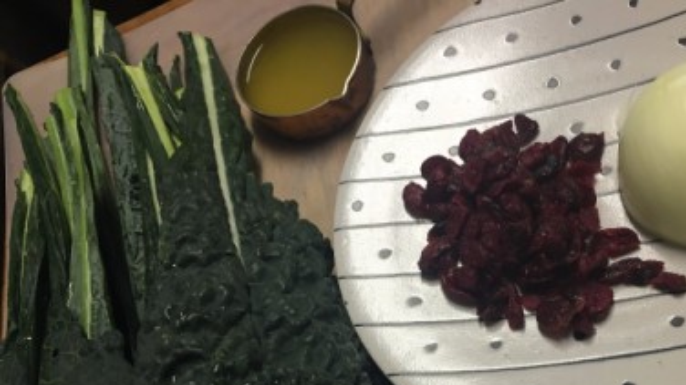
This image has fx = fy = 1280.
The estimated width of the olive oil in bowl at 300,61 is 6 centimetres.
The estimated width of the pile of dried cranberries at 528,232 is 8 centimetres.
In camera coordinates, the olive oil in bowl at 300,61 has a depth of 55 centimetres.
